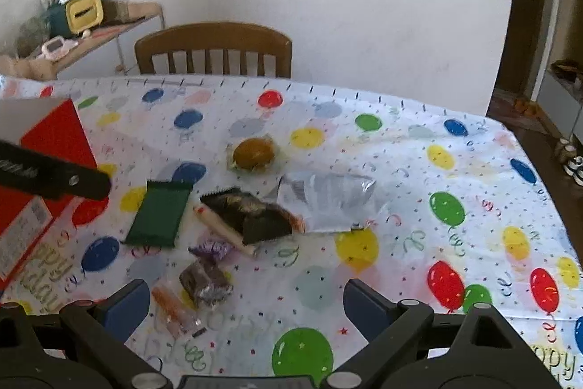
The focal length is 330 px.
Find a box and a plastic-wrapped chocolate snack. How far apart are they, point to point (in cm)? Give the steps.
Box: at (2, 223), depth ~ 26.6 cm
Plastic-wrapped chocolate snack: at (204, 281), depth ~ 24.9 cm
Gap across the image ~ 21.6 cm
Depth gap = 26.6 - 24.9 = 1.7 cm
Total distance = sqrt(gap across the image**2 + depth gap**2) = sqrt(21.6**2 + 1.7**2) = 21.7 cm
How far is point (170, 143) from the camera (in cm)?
43.3
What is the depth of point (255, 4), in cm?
101.5
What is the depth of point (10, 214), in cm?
27.7
